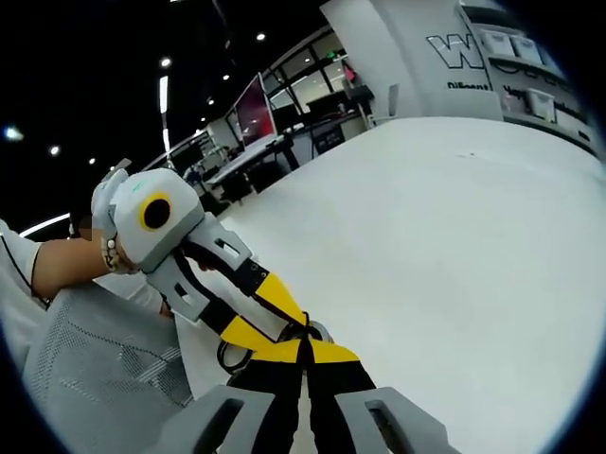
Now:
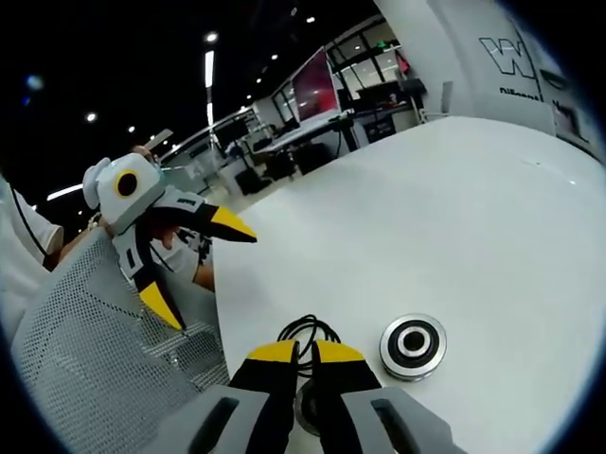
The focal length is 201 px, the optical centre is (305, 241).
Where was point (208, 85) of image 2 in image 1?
[163, 111]
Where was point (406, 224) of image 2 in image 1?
[320, 241]
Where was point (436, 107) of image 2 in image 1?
[384, 111]
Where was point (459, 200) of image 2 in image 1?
[375, 209]
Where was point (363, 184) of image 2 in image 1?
[292, 207]
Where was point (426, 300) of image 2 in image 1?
[327, 307]
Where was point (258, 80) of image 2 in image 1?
[211, 102]
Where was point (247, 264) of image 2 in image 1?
hidden
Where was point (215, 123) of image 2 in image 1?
[171, 149]
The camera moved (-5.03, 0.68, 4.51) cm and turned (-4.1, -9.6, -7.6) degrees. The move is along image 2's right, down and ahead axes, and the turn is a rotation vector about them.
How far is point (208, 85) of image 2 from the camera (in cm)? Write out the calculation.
In image 1: (163, 111)
Lens distortion: too large to triangulate
Depth ≈ 215.6 cm
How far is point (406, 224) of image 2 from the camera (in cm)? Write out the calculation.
In image 1: (320, 241)
Lens distortion: too large to triangulate
Depth ≈ 20.4 cm
